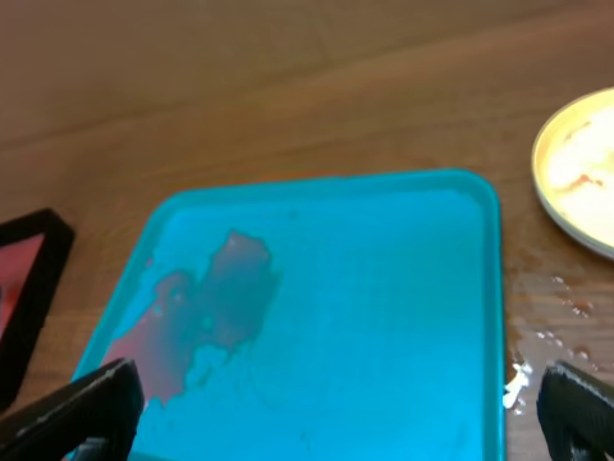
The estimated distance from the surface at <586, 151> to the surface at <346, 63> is 35.4 centimetres.
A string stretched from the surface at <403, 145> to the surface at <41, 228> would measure 52.4 centimetres.
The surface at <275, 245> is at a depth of 44.9 centimetres.
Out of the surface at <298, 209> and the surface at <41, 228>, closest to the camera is the surface at <298, 209>.
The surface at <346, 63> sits 59.4 centimetres from the camera.
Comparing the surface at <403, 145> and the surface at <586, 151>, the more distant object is the surface at <403, 145>.
